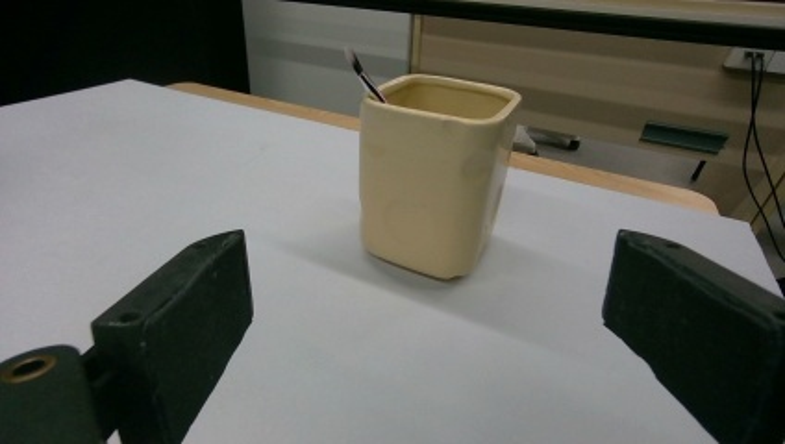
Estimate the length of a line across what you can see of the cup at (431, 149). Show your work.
Real size: about 12.9 cm
Endpoints: (408, 268), (446, 78)
Apparent size = sqrt((446 - 408)^2 + (268 - 78)^2) = 194 px
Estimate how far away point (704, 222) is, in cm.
33.8
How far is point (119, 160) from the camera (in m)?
0.39
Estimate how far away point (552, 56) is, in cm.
125.5
